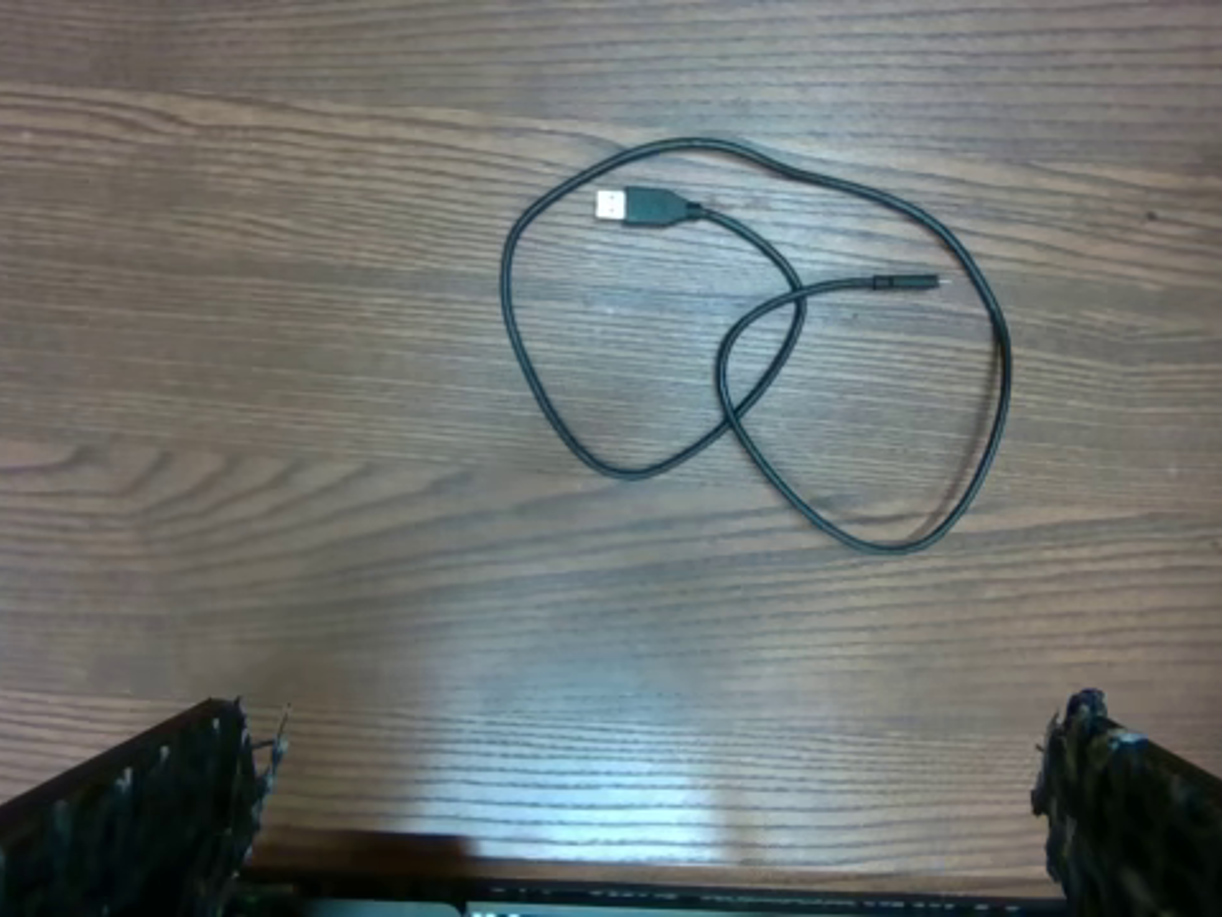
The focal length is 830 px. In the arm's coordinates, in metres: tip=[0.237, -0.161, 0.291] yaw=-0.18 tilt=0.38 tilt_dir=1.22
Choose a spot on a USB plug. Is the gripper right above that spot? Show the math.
USB plug: at (640, 207)
Going straight down, the gripper lands at: (616, 479)
Gap right in the image ≈ 0.010 m
Gap up in the image ≈ 0.125 m
Image right, in the arm's axes = (cos(yaw), sin(yaw)) = (cos(-0.18), sin(-0.18)) = (0.984, -0.179)
Image up, in the arm's axes = (-sin(yaw), cos(yaw)) = (0.179, 0.984)
Move = gap right × image right + gap up × image up = 0.010 × (0.984, -0.179) + 0.125 × (0.179, 0.984) = (0.032, 0.121) m
Goal = tip + move = (0.237, -0.161) + (0.032, 0.121) = (0.269, -0.040) m
Distance to move = √(0.032² + 0.121²) = 0.125 m
Lined up (within 0.02 m)? 0.125 ≥ 0.02, so no
